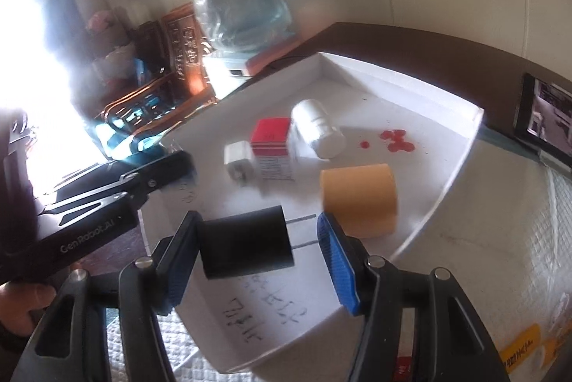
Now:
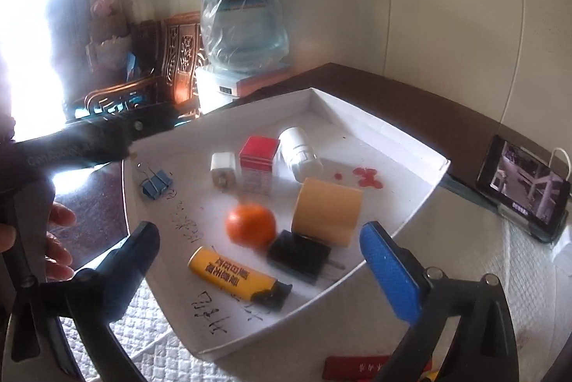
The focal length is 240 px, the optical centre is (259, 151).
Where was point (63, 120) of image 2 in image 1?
[86, 138]
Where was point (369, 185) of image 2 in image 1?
[400, 149]
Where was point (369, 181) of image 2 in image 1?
[399, 145]
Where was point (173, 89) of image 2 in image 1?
[187, 82]
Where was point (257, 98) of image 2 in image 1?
[264, 75]
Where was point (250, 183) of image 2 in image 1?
[269, 170]
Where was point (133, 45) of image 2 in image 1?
[138, 50]
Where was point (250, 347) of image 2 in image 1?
[287, 352]
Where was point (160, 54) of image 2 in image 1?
[165, 52]
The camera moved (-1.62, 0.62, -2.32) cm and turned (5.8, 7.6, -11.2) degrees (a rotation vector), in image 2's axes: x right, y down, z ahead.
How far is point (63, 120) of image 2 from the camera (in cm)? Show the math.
Match in image 1: (86, 138)
Lens distortion: too large to triangulate
Estimated depth ≈ 161.0 cm
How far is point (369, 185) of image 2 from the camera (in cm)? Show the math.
Match in image 1: (400, 149)
Lens distortion: too large to triangulate
Estimated depth ≈ 24.4 cm
